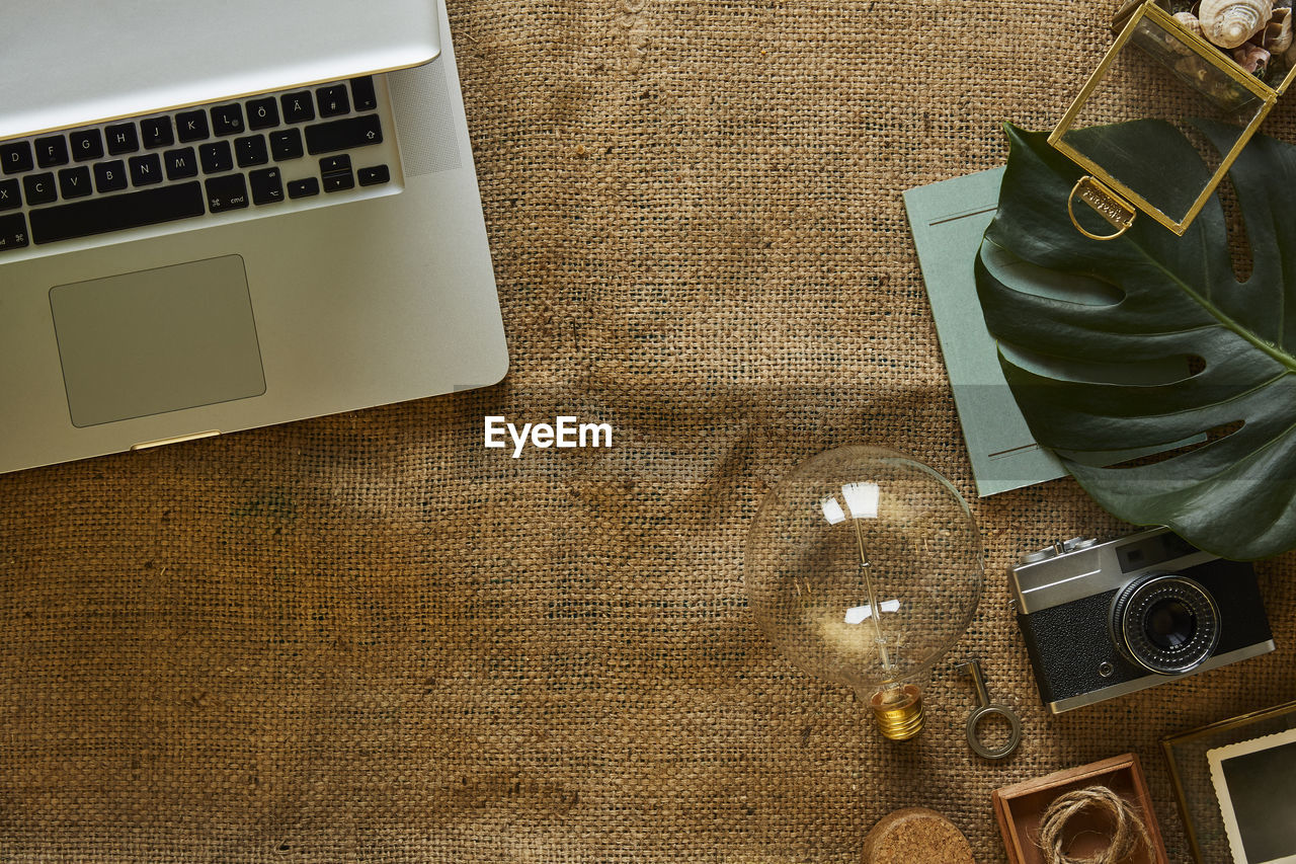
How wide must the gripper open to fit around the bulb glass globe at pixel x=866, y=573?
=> 0.118 m
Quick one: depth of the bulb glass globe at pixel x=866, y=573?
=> 0.618 m
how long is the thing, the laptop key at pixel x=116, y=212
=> 0.088 m
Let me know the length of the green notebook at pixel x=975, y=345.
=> 0.173 m
